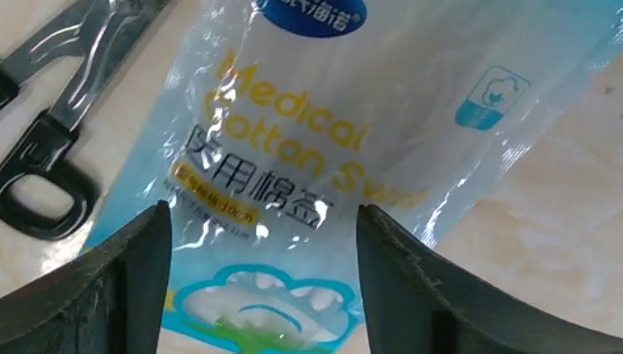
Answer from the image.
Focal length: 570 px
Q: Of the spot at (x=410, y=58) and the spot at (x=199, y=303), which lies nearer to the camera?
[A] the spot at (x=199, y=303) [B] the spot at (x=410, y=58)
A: B
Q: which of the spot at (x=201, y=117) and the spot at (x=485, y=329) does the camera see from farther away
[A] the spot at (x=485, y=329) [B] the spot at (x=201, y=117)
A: B
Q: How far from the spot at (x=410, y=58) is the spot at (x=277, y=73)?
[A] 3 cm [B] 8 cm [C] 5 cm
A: A
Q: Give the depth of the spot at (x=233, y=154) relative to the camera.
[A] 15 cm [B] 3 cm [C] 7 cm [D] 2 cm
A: A
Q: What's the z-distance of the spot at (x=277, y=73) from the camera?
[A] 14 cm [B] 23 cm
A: A
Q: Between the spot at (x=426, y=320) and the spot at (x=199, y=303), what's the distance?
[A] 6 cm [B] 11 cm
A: B
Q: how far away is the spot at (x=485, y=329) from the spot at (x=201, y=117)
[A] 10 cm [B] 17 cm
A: A
